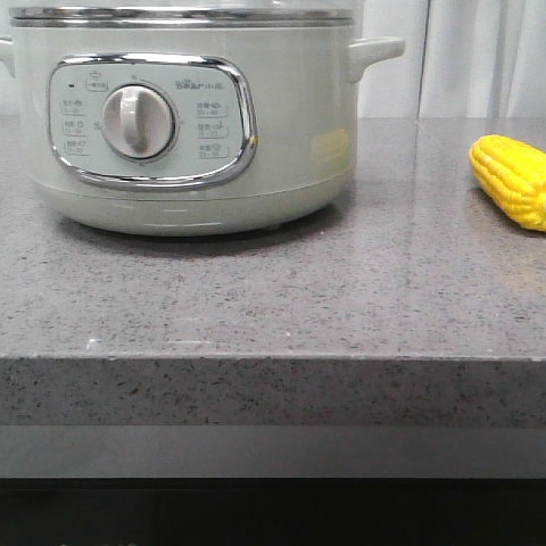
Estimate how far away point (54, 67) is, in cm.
32.4
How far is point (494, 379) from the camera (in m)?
0.255
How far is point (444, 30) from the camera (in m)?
0.784
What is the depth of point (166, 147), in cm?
31.1
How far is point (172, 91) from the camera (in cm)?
30.5
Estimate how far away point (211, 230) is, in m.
0.347
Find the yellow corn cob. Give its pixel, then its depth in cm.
(534, 189), 36.5 cm
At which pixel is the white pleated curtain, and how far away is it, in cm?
(461, 59), 81.3 cm
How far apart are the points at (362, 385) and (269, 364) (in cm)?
4.4
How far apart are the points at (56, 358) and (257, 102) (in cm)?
17.7
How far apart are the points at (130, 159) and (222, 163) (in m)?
0.051
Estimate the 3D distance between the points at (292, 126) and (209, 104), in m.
0.055
